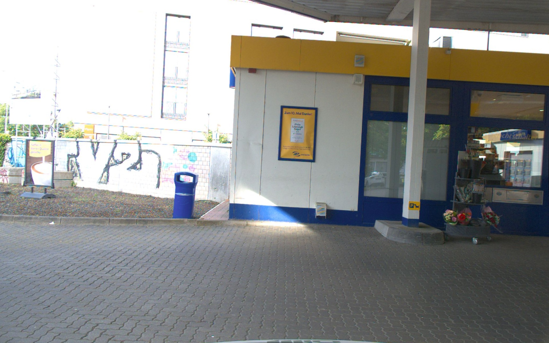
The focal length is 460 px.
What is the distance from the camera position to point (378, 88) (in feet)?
30.6

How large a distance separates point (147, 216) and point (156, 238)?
2.13 m

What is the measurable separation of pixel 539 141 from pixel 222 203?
8.38m

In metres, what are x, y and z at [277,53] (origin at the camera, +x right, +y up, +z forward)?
(-0.03, 2.18, 9.15)

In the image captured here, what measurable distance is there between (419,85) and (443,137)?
1566 millimetres

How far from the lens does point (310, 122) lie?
364 inches

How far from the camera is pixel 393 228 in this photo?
8.12m

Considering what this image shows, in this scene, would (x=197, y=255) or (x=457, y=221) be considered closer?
(x=197, y=255)

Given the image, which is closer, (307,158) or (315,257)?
(315,257)

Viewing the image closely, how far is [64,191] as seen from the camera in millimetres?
16036

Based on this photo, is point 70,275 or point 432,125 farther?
point 432,125

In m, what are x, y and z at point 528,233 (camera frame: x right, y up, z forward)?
(5.03, -1.24, 9.30)

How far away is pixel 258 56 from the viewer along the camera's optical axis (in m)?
9.13

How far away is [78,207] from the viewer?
10849mm

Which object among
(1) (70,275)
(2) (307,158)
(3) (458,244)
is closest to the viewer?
(1) (70,275)

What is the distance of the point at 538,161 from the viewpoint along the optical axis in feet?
33.9

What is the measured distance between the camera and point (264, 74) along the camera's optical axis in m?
9.21

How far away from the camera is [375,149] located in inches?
367

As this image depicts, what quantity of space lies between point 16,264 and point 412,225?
6339 mm

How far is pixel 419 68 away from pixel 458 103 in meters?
1.49

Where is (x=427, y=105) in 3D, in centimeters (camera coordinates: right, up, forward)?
(299, 122, 934)

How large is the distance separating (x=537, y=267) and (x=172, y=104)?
35943 mm

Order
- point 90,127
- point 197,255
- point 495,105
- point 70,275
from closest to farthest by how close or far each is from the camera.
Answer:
point 70,275, point 197,255, point 495,105, point 90,127
